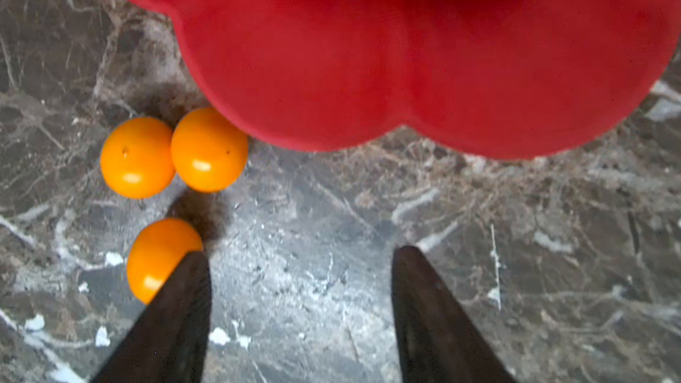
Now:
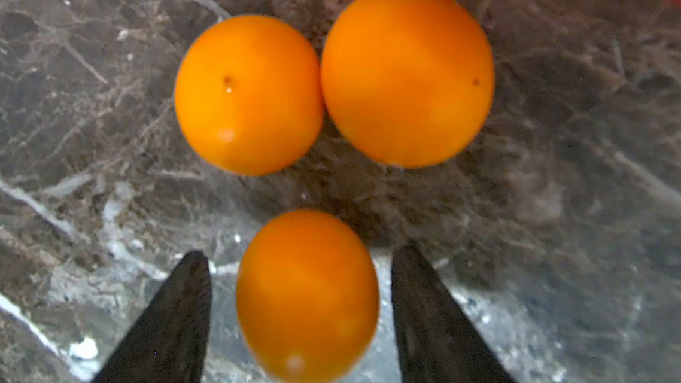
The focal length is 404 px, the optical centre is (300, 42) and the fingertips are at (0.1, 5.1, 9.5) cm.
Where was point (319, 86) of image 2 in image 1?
[171, 153]
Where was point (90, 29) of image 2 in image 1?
[56, 117]
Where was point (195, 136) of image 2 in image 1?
[112, 180]
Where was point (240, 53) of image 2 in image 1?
[133, 138]
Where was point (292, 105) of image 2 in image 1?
[160, 162]
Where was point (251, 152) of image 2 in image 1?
[142, 188]
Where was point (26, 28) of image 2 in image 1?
[15, 116]
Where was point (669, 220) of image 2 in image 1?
[341, 217]
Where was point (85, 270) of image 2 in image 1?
[40, 268]
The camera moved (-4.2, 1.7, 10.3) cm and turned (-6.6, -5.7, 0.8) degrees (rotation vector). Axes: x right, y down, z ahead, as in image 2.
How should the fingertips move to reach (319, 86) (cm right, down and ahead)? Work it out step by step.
In image 1: (171, 153)
Lens distortion: small
Without the rotation = (171, 153) rotated by (6.6, 5.7, -0.8) degrees = (218, 103)
Parallax in x = 218 − 319 = -101 px
Pixels from centre = 218 − 300 = -82 px
Depth = (focal length × move right − pixels from centre × move ahead) ÷ parallax = (404 × (-4.2) − (-82) × 10.3) ÷ (-101) = (-1696.8 − (-844.6)) ÷ (-101) = -852.2 ÷ (-101) = 8.4 cm
Right of the camera = (x − centre x) × depth ÷ focal length = (319 − 300) × 8.4 ÷ 404 = 0.4 cm
Down from the camera = (y − centre y) × depth ÷ focal length = (86 − 42) × 8.4 ÷ 404 = 0.9 cm
From the fingertips = (right, down, depth) − fingertips = (0.4, 0.9, 8.4) − (0.1, 5.1, 9.5) = (0.3, -4.2, -1.1) cm
Between the fingers? no
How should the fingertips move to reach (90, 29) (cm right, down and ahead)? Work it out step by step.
In image 1: (56, 117)
Lens distortion: small, but non-square pixels can throw off triangulation
Depth ≈ 11.9 cm
Right of the camera = (x − centre x) × depth ÷ focal length = (90 − 300) × 11.9 ÷ 404 = -6.2 cm
Down from the camera = (y − centre y) × depth ÷ focal length = (29 − 42) × 11.9 ÷ 404 = -0.4 cm
From the fingertips = (right, down, depth) − fingertips = (-6.2, -0.4, 11.9) − (0.1, 5.1, 9.5) = (-6.3, -5.5, 2.4) cm
Between the fingers? no
